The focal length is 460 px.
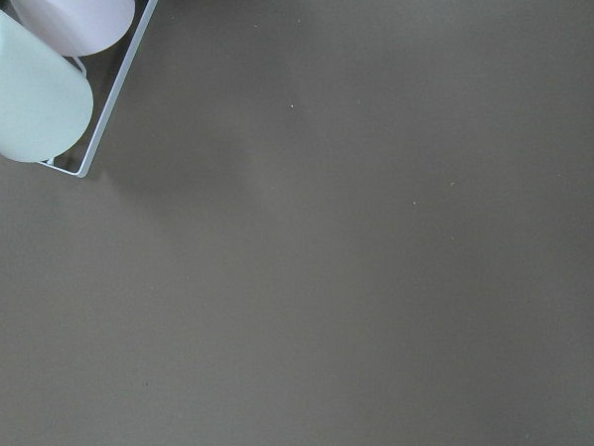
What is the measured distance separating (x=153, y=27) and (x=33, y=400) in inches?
12.81

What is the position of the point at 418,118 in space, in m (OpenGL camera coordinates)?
(0.109, 0.093, -0.416)

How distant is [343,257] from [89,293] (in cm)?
21.4

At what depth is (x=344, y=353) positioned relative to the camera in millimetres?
397

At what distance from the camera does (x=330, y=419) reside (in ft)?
1.289

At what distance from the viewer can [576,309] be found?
0.421 meters

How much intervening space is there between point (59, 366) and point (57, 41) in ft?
0.817

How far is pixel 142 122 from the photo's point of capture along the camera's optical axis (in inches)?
15.38

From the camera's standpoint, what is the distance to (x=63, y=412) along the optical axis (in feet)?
1.217

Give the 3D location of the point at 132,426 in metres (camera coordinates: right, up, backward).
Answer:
(-0.135, -0.167, -0.376)

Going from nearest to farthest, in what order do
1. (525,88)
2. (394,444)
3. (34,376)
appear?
(34,376) < (394,444) < (525,88)

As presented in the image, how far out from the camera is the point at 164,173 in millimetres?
390

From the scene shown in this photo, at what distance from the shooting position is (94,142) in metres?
0.380

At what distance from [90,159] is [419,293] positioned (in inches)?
11.91

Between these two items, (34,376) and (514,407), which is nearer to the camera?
(34,376)

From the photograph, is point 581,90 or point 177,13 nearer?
point 177,13

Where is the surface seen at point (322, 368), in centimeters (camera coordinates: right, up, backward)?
(2.2, -12.4, -39.5)

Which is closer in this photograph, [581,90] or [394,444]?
[394,444]

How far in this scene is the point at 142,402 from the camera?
0.378m

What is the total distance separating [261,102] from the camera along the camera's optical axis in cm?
40.2

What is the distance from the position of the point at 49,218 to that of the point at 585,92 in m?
0.491

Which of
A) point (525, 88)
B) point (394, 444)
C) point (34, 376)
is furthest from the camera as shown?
point (525, 88)

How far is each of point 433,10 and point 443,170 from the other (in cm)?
14.6
